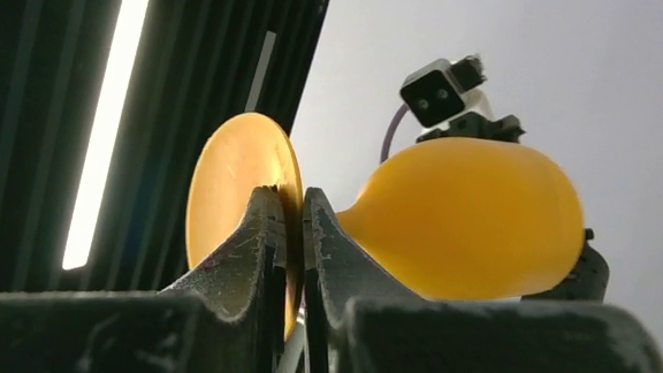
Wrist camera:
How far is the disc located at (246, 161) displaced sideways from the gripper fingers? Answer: It comes to 17 mm to the left.
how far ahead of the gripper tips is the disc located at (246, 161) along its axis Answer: 20 mm or so.
